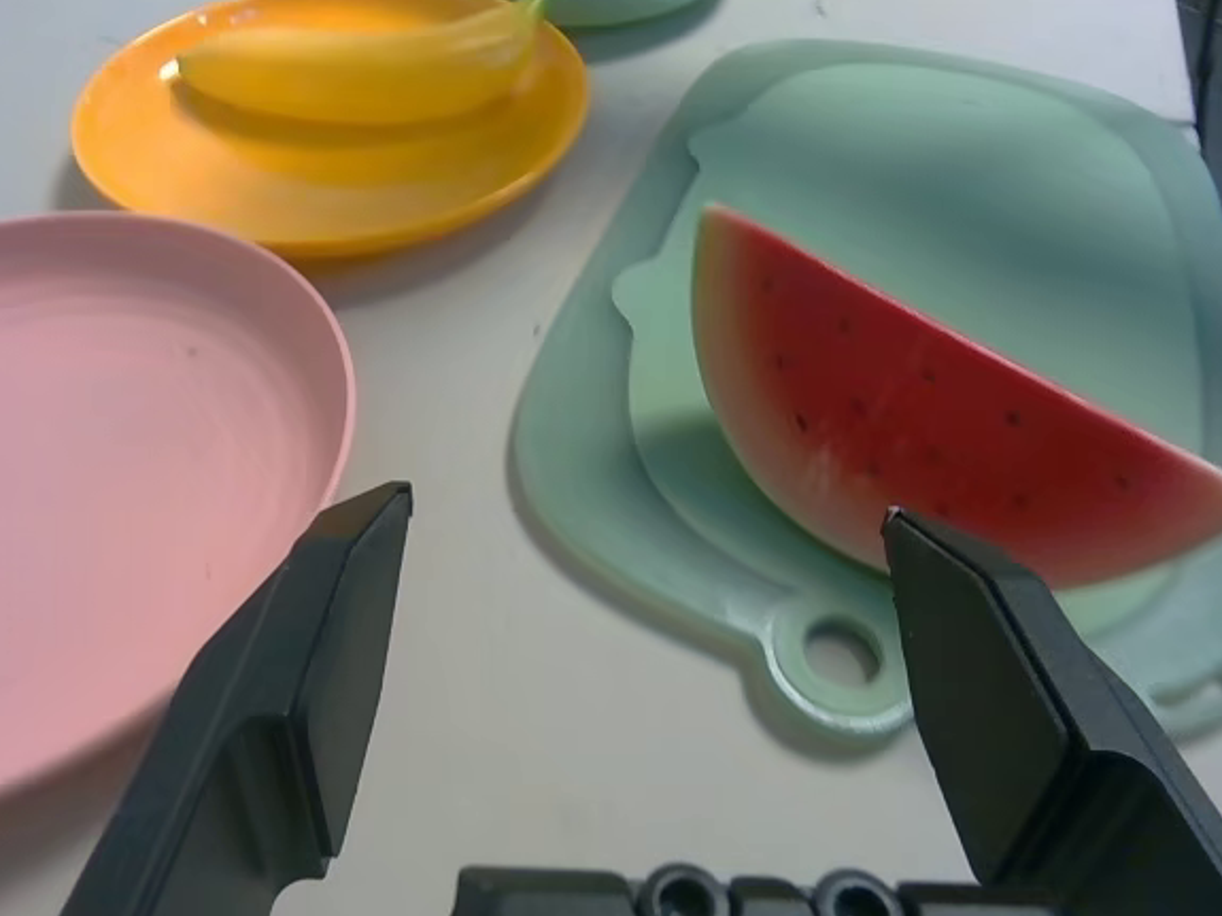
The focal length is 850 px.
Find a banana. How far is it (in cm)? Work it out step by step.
Location: (330, 75)
Edge pixels: (196, 91), (532, 50)
Size in pixels = √((532 - 196)² + (91 - 50)²) = 338 px
Actual size ≈ 13.8 cm
Depth = focal length × actual size / size in pixels = 850 × 13.8 / 338 = 34.7 cm
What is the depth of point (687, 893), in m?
0.061
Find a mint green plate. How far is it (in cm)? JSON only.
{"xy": [825, 139], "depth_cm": 34.3}
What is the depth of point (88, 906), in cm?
6.3
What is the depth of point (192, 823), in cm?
7.0
